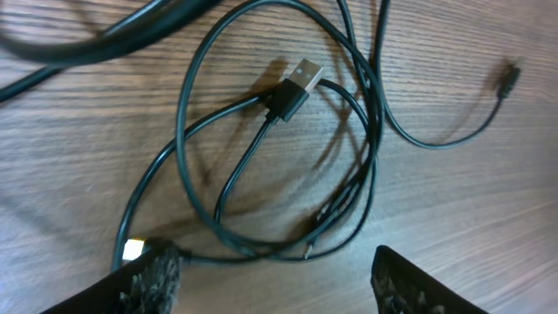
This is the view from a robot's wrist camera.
Q1. What planar nudge makes the fingers point straight at the small plug connector seen at 291,94?
A1. right 6mm, then up 42mm

